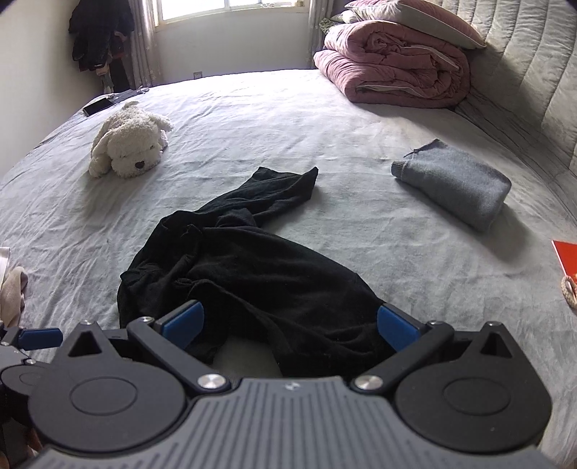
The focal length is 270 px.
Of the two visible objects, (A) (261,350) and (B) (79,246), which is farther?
(B) (79,246)

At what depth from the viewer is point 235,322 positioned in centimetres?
24.7

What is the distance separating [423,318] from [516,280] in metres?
0.183

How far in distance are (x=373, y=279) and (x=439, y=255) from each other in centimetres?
11.0

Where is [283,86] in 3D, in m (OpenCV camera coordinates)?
(-0.029, -0.621, 0.961)

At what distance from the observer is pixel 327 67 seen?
948mm

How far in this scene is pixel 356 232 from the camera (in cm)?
35.7

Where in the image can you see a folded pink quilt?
[393, 61]

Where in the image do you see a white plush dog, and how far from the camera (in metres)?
(130,144), 0.446 metres

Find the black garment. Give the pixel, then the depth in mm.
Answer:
[252,274], 273 mm

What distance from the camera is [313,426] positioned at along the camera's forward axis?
0.043m

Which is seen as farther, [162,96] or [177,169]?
[162,96]

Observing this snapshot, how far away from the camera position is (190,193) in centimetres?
42.9

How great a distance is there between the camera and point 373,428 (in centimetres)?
4.1

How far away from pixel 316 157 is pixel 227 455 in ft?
1.690

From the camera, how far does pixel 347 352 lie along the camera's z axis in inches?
8.18

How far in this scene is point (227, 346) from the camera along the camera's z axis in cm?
24.1

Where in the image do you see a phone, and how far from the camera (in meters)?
(97, 105), 1.115 meters

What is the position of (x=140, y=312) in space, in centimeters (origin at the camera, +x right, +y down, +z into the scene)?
(-15.1, 7.4, 23.3)

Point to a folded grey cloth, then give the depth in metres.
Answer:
(458,188), 0.358 metres

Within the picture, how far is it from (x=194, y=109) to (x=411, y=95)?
0.754 metres

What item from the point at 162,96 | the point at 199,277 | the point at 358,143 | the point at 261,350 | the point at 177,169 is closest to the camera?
the point at 261,350
